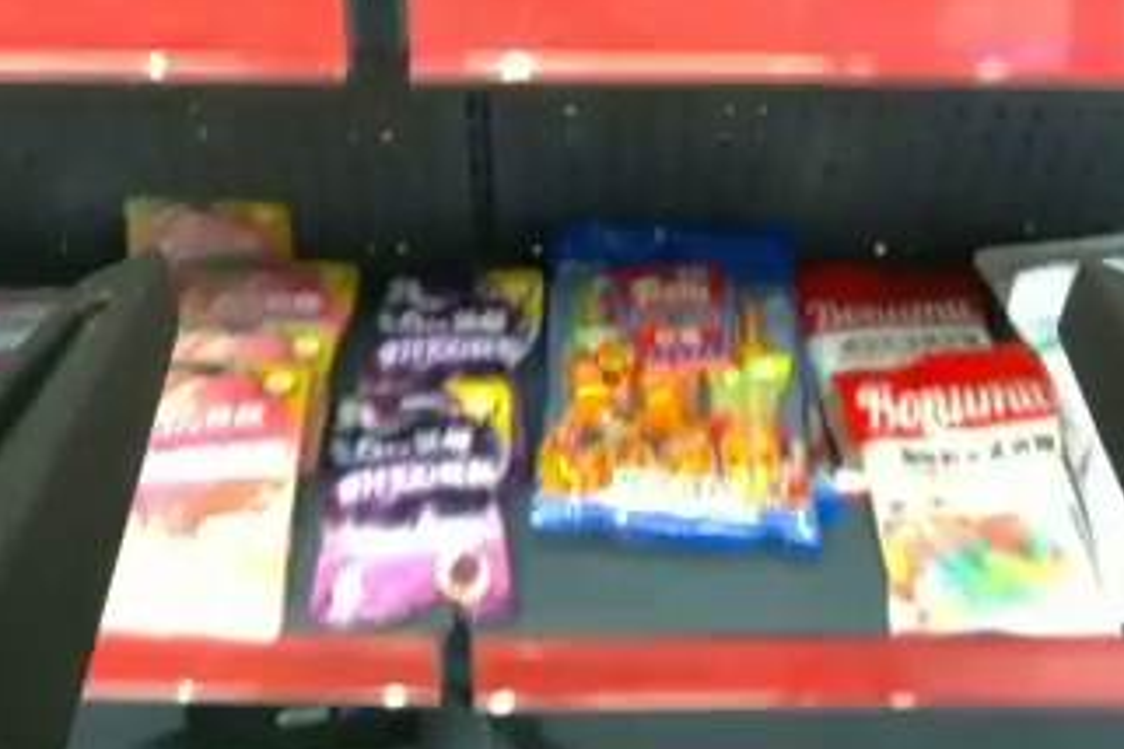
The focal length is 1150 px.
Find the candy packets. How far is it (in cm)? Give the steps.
Location: (646, 383)
Endpoints: (547, 375), (809, 394)
Apparent size = sqrt((809 - 547)^2 + (394 - 375)^2) = 263 px
Real size ≈ 15.7 cm
Distance from the camera = focal length * real size / apparent size = 1150 * 15.7 / 263 = 68.7 cm
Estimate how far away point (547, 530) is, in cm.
65.3
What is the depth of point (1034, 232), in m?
0.791
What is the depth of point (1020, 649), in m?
0.622
